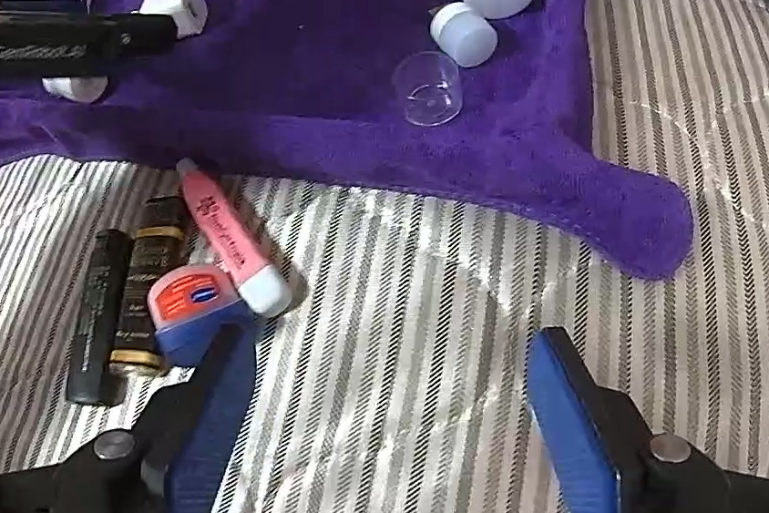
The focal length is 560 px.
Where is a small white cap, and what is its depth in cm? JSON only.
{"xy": [459, 28], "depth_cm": 23.2}
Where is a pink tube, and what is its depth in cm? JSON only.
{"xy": [261, 283], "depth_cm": 20.1}
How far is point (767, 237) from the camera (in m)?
0.18
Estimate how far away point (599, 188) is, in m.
0.17
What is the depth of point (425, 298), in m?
0.20
